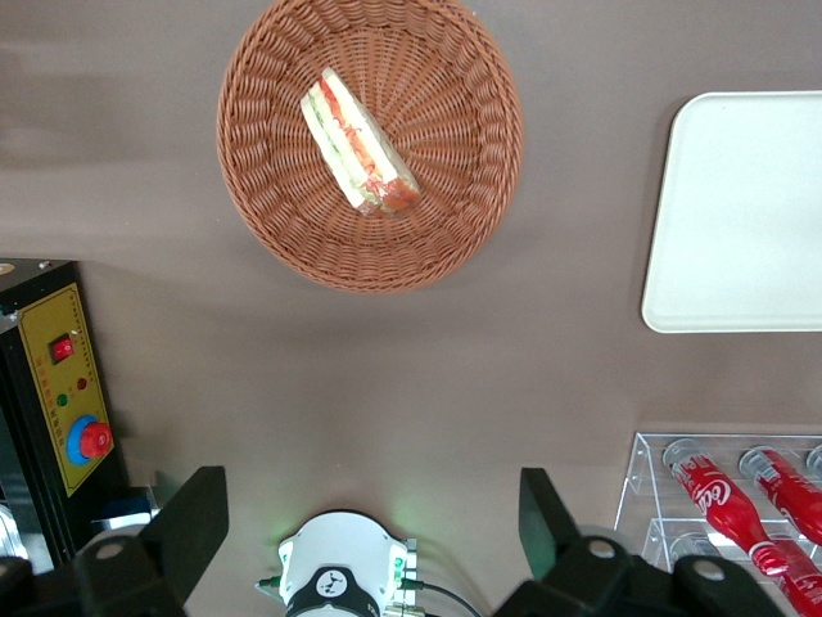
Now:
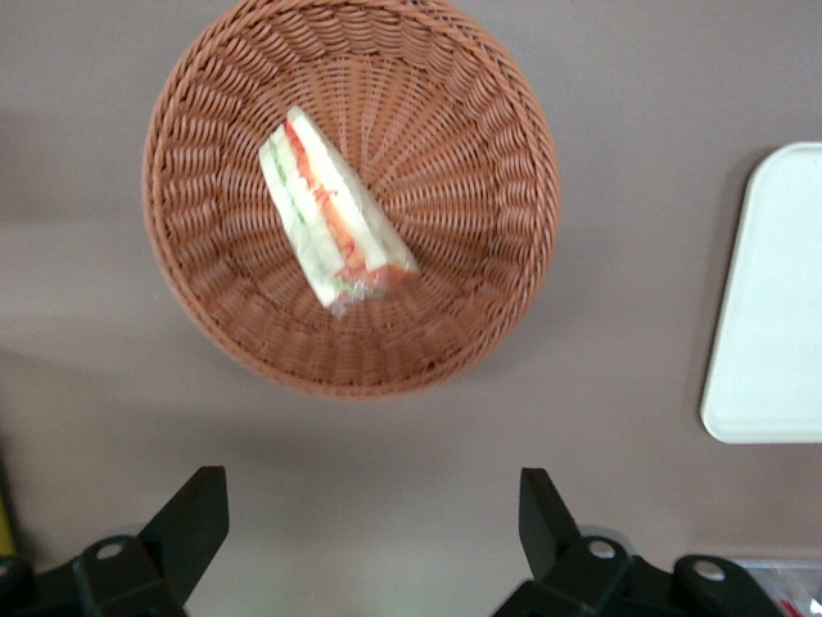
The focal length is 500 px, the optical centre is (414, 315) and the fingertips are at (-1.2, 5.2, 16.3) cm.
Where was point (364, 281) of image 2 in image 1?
[382, 193]
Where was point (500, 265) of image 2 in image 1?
[481, 189]
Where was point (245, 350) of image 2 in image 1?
[291, 254]
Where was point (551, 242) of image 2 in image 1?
[518, 168]
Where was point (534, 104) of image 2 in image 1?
[504, 64]
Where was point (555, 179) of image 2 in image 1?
[520, 120]
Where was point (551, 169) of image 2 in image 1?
[517, 112]
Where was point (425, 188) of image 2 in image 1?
[425, 130]
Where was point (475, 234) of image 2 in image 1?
[463, 166]
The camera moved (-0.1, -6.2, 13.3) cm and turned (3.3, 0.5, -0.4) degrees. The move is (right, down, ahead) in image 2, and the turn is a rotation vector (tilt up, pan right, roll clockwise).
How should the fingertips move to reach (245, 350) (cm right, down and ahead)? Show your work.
In image 1: (291, 254)
Lens distortion: small
Without the rotation = (291, 254) rotated by (-3.3, -0.5, 0.4) degrees = (287, 282)
Parallax in y = 282 - 350 = -68 px
Pixels from centre = 282 - 315 = -33 px
Depth = (focal length · move down - pixels from centre · move ahead) / parallax = (500 · (-6.2) - (-33) · 13.3) / (-68) = (-3100 - (-438.9)) / (-68) = -2661.1 / (-68) = 39.1 cm
Right of the camera = (x - centre x) · depth / focal length = (245 - 414) · 39.1 / 500 = -13.2 cm
Down from the camera = (y - centre y) · depth / focal length = (350 - 315) · 39.1 / 500 = 2.7 cm
From the fingertips = (right, down, depth) - fingertips = (-13.2, 2.7, 39.1) - (-1.2, 5.2, 16.3) = (-12.0, -2.5, 22.8) cm
Between the fingers? no
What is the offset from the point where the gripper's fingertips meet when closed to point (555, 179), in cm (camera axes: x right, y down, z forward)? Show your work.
In image 1: (520, 120)
Lens distortion: small
Without the rotation = (520, 120) rotated by (-3.3, -0.5, 0.4) degrees = (515, 154)
Parallax in x = 515 - 555 = -40 px
Pixels from centre = 515 - 414 = 101 px
Depth = (focal length · move right - pixels from centre · move ahead) / parallax = (500 · (-0.1) - 101 · 13.3) / (-40) = (-50 - 1343.3) / (-40) = -1393.3 / (-40) = 34.8 cm
Right of the camera = (x - centre x) · depth / focal length = (555 - 414) · 34.8 / 500 = 9.8 cm
Down from the camera = (y - centre y) · depth / focal length = (179 - 315) · 34.8 / 500 = -9.5 cm
From the fingertips = (right, down, depth) - fingertips = (9.8, -9.5, 34.8) - (-1.2, 5.2, 16.3) = (11.0, -14.7, 18.5) cm
Between the fingers? no
